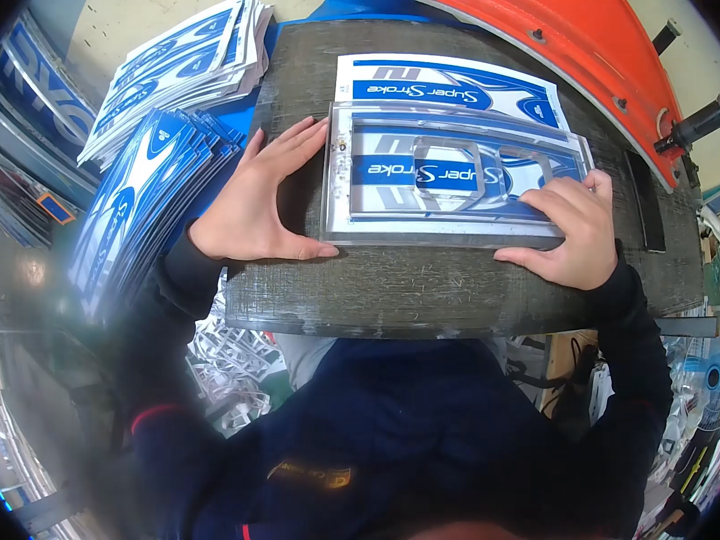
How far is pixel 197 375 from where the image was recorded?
130.9cm

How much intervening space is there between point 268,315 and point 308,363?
337 millimetres

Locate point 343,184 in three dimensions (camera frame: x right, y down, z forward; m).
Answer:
(-0.016, -0.080, 0.250)

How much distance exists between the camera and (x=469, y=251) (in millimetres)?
251

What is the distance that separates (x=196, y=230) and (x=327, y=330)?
0.488 feet

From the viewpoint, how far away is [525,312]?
0.24m

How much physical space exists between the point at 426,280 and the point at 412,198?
7.7 centimetres

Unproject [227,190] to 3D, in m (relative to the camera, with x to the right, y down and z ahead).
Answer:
(-0.116, -0.069, 0.215)

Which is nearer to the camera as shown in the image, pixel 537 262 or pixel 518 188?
pixel 537 262

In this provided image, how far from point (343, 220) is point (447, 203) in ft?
0.33

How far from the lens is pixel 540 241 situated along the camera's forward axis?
0.750ft

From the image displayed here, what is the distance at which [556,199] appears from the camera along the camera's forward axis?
0.19 meters

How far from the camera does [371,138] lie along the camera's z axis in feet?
0.83

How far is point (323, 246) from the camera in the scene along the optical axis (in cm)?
23.3

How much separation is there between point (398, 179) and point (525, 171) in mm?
149

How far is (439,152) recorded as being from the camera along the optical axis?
0.26 meters

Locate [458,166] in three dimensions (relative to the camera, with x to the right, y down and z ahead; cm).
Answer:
(10.2, -10.6, 25.8)

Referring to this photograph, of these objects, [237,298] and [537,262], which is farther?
[237,298]

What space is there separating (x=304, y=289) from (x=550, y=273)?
23.2cm

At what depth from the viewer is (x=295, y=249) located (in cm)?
22.4
